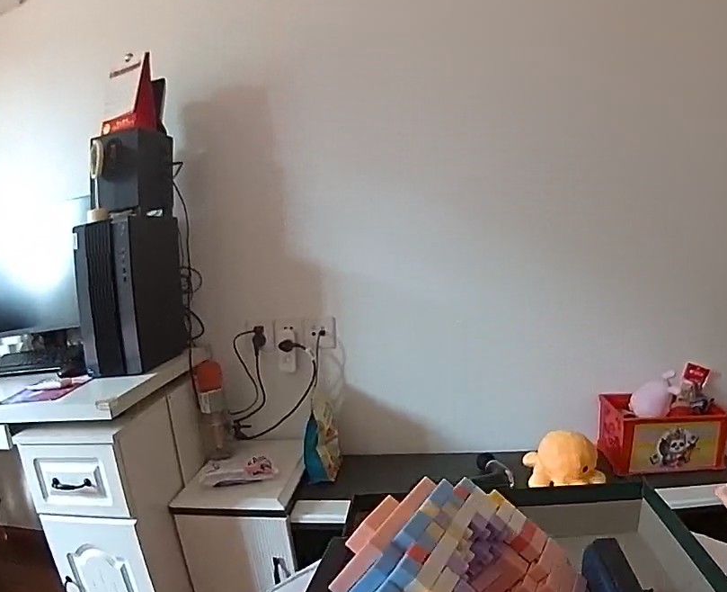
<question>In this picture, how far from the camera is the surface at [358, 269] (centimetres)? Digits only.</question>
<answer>146.8</answer>
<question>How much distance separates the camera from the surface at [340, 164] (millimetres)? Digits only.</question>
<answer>1456</answer>
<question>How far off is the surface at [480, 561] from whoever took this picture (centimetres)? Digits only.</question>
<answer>9.3</answer>
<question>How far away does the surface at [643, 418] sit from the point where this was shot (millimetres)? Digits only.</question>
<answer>1216</answer>
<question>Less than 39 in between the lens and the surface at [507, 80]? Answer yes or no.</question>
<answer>No.</answer>
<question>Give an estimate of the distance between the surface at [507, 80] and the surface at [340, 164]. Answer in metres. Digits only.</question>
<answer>0.498</answer>
